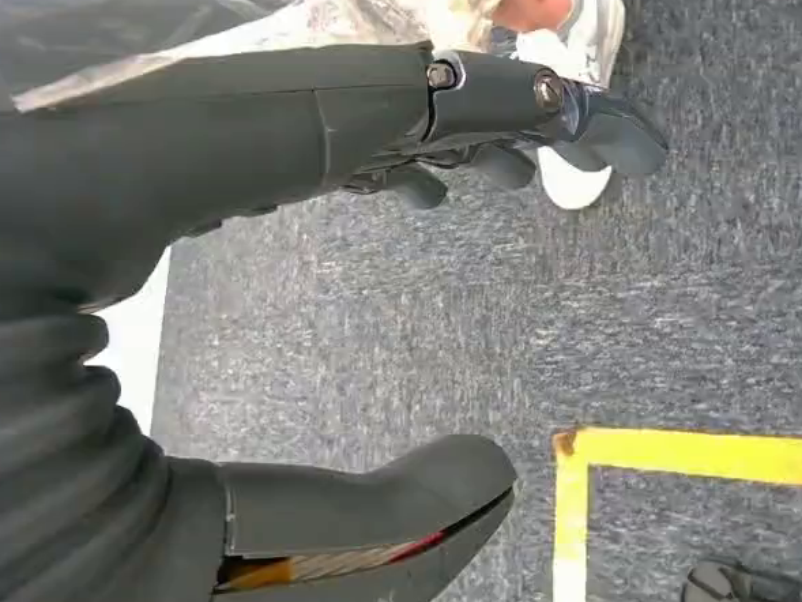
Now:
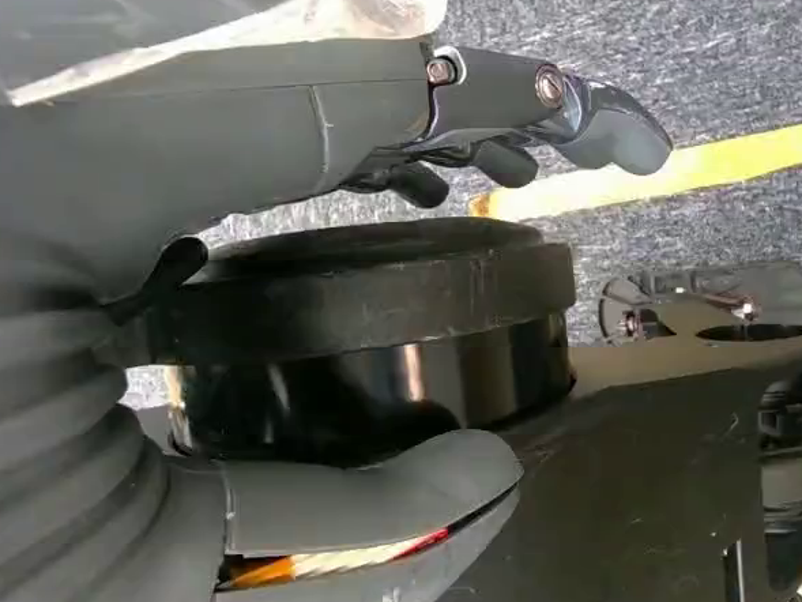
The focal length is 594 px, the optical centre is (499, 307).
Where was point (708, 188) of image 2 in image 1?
out of view
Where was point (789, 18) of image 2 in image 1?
out of view
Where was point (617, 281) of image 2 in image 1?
[705, 564]
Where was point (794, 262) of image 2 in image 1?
out of view
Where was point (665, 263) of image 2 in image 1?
[763, 560]
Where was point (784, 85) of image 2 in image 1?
out of view
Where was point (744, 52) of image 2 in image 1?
out of view
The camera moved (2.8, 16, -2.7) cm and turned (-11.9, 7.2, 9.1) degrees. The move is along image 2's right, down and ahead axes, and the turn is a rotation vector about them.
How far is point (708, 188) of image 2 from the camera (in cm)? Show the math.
Match in image 1: out of view, so can't triangulate
Depth by eye ≈ 75.2 cm
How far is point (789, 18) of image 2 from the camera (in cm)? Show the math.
Match in image 1: out of view, so can't triangulate
Depth by eye ≈ 68.1 cm
